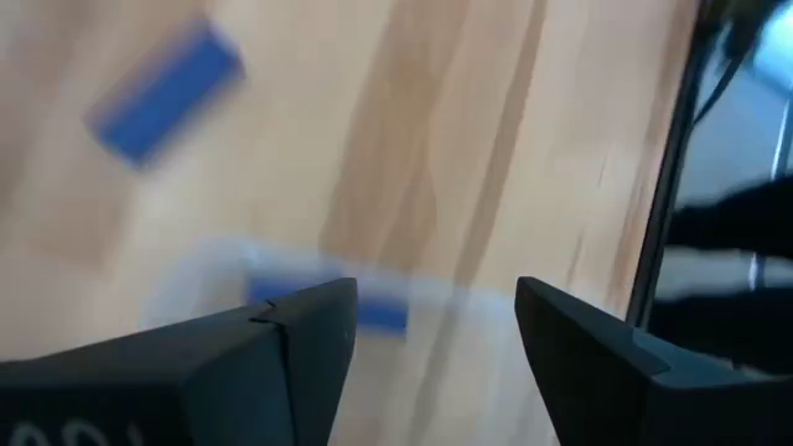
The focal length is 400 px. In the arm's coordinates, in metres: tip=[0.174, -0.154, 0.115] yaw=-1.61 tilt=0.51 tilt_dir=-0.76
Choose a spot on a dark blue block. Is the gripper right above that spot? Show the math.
Dark blue block: pixel (133, 129)
Spot straight below the gripper: (342, 266)
Offset right in the image ≈ -0.105 m
Offset up in the image ≈ 0.069 m
Image right, in the arm's axes = (cos(yaw), sin(yaw)) = (cos(-1.61), sin(-1.61)) = (-0.039, -0.999)
Image up, in the arm's axes = (-sin(yaw), cos(yaw)) = (0.999, -0.039)
Move = offset right × image right + offset up × image up = -0.105 × (-0.039, -0.999) + 0.069 × (0.999, -0.039) = (0.073, 0.102) m
Goal = tip + move = (0.174, -0.154) + (0.073, 0.102) = (0.247, -0.052) m
Distance to move = √(0.073² + 0.102²) = 0.125 m
Lined up (within 0.02 m)? 0.125 ≥ 0.02, so no
